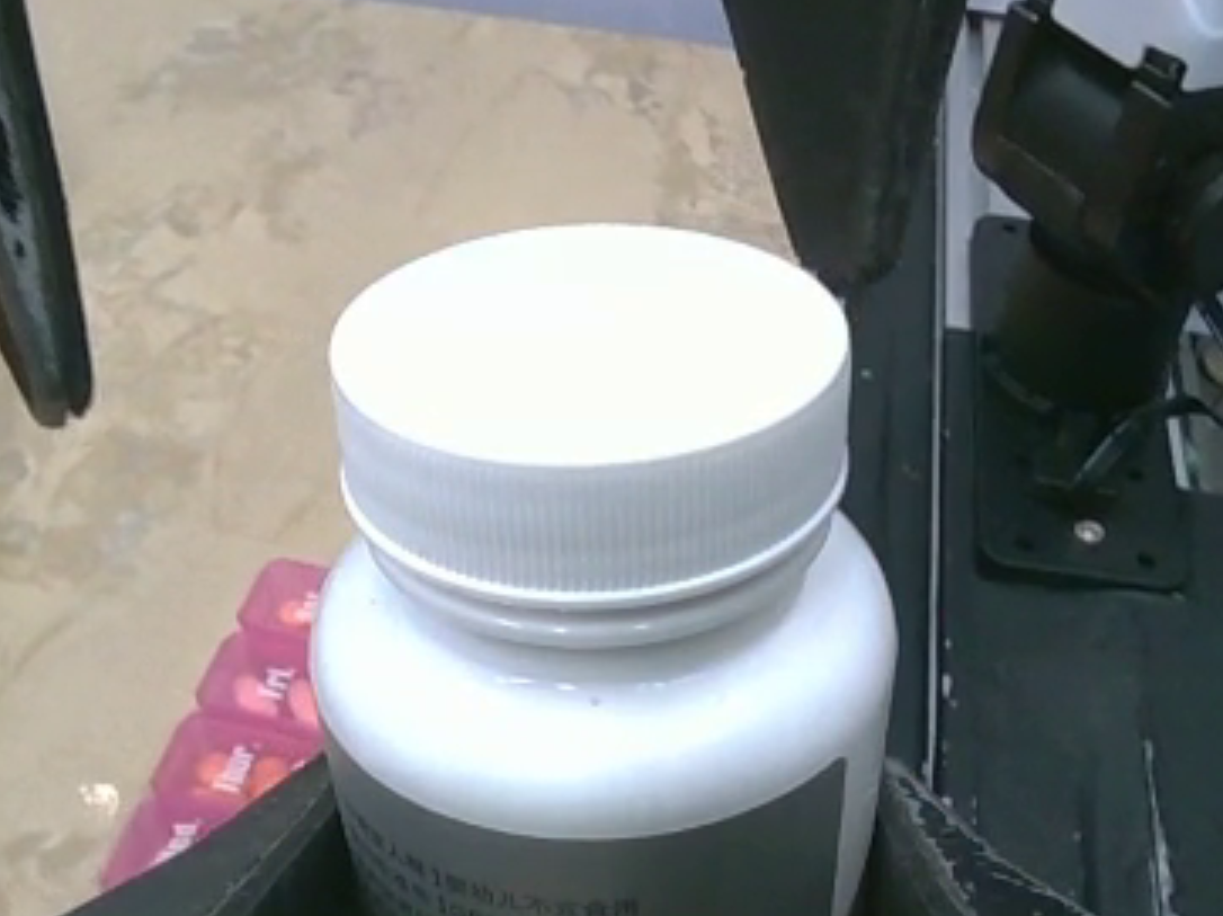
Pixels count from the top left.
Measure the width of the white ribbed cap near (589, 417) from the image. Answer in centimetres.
3.5
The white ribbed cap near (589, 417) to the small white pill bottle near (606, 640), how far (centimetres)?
1.5
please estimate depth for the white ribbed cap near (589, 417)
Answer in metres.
0.087
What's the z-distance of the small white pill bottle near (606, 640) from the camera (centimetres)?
9.1
